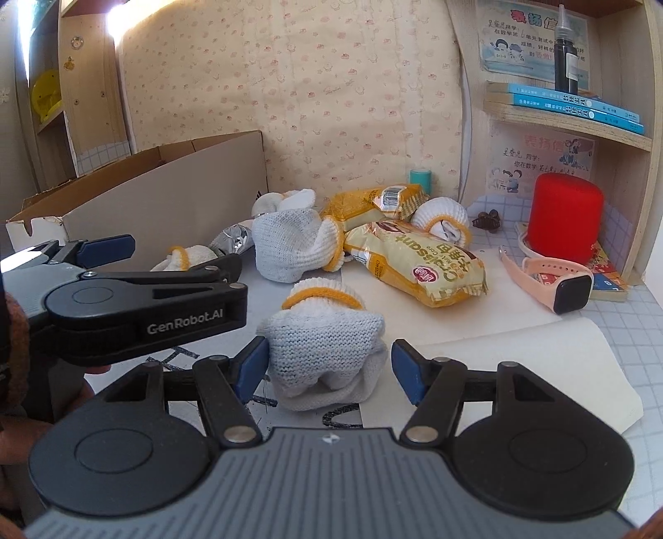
Seen from the camera, which is farther off, the surface at 324,282 or the red cylinder at pixel 568,218?
Answer:
The red cylinder at pixel 568,218, by depth.
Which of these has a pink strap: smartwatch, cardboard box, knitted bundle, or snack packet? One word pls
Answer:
Smartwatch
I want to know how far the point at pixel 294,245 is from the camera. (Unit: m)
Answer:
I'd estimate 0.26 m.
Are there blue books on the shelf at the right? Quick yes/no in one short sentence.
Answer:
Yes, blue books are lying on the right-hand shelf.
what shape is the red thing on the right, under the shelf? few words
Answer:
Cylinder with rounded edges
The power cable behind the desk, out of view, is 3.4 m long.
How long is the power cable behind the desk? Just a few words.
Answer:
3.4 m
how far the red cylinder at pixel 568,218 from the point at pixel 294,245
(Unit: m)
Answer:
Approximately 0.24 m.
From this vantage point, how far off is the surface at 522,311 (m)?
Answer:
Somewhere near 0.21 m.
